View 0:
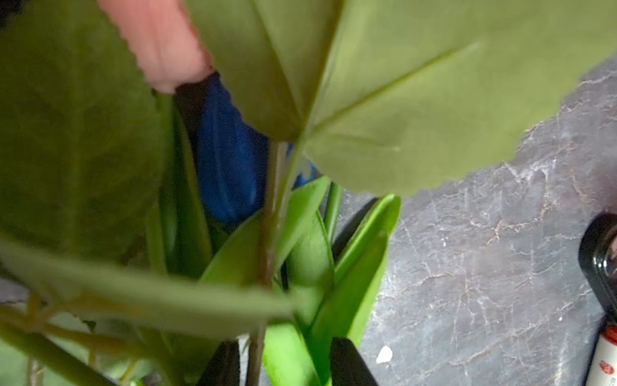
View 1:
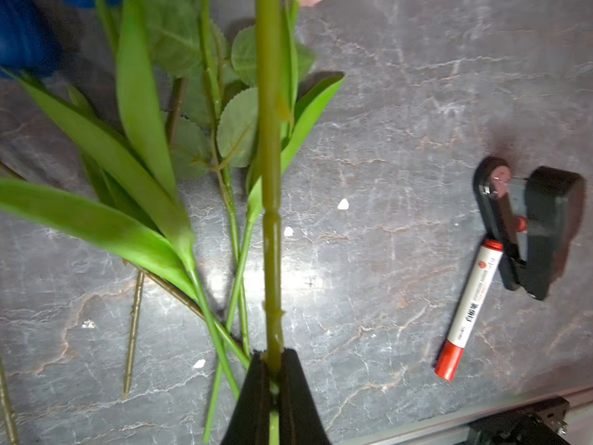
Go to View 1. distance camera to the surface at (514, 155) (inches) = 10.1
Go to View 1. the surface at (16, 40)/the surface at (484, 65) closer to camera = surface at (16, 40)
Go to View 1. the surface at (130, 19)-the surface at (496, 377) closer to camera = surface at (130, 19)
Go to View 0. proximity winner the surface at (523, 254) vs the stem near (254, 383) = stem near (254, 383)
